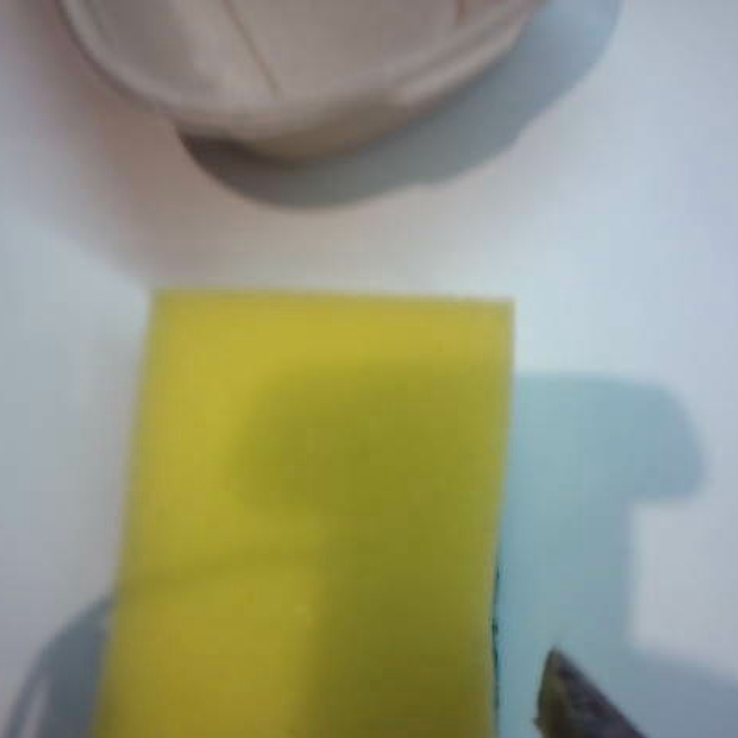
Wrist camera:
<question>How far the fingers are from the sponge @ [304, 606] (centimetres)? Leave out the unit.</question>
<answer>2.4</answer>
